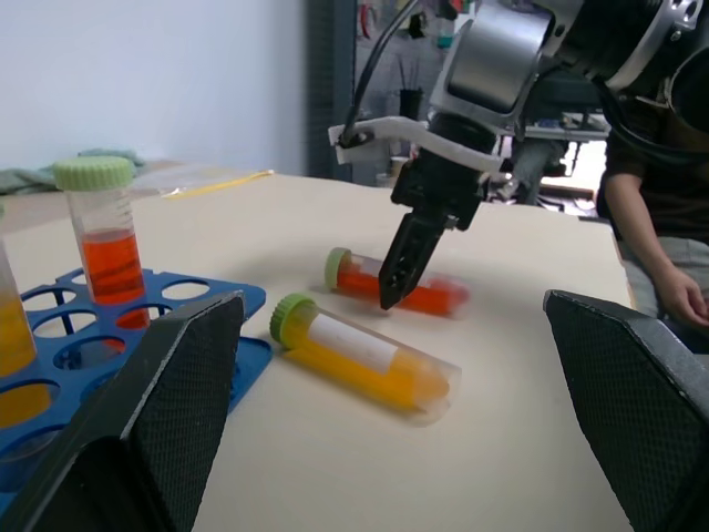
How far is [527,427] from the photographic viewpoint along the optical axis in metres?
0.22

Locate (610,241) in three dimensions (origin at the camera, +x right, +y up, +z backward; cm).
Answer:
(30.5, 3.4, -51.6)

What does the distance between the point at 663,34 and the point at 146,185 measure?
0.64 m

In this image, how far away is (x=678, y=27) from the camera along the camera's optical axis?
24.3 centimetres

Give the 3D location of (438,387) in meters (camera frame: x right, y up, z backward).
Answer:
(0.044, -0.062, -0.230)

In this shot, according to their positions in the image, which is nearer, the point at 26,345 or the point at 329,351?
the point at 26,345

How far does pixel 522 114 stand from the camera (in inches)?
10.70

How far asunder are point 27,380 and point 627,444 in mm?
213

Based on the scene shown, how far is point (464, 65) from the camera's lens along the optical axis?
0.25 meters

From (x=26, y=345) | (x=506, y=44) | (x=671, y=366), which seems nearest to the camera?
(x=671, y=366)

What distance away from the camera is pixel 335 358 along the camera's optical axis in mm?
251

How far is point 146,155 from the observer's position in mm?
831

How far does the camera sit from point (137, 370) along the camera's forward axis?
2.52 inches

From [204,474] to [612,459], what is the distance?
7.0 cm

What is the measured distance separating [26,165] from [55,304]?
501 mm

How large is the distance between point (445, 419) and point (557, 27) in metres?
0.24

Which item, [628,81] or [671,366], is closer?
[671,366]

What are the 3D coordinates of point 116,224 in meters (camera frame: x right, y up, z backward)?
(-0.126, 0.024, -0.229)

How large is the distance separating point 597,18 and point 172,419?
0.30 meters

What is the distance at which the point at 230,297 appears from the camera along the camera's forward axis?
9.3 cm

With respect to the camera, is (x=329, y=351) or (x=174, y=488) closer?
(x=174, y=488)

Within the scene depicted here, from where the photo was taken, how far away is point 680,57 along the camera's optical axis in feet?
0.82

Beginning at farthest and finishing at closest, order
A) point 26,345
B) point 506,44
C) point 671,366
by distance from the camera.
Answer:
1. point 506,44
2. point 26,345
3. point 671,366
